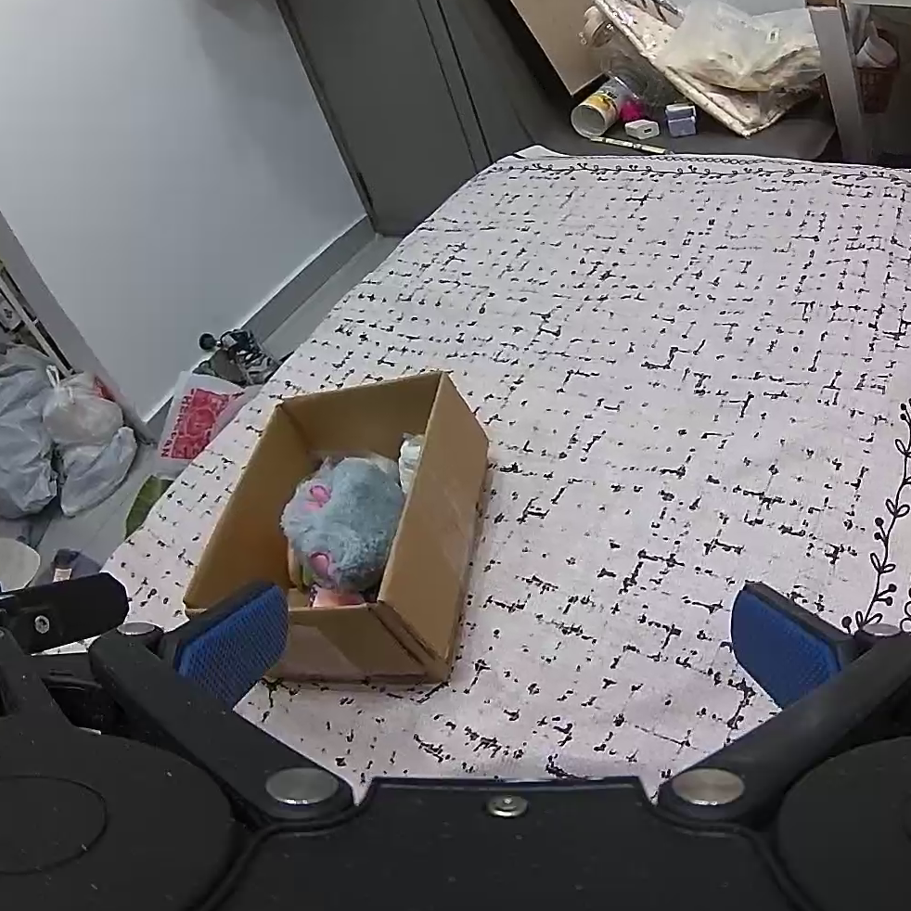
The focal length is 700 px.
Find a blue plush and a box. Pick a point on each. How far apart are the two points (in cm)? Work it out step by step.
Blue plush: pixel (344, 519), depth ≈ 41.7 cm
Box: pixel (432, 477), depth ≈ 43.2 cm
Offset across the image ≈ 5.9 cm
Depth offset = 43.2 − 41.7 = 1.5 cm
Total distance = √(offset across the image² + depth offset²) = √(5.9² + 1.5²) = 6.1 cm
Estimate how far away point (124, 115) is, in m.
1.29
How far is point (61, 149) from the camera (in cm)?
118.9
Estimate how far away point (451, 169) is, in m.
1.69
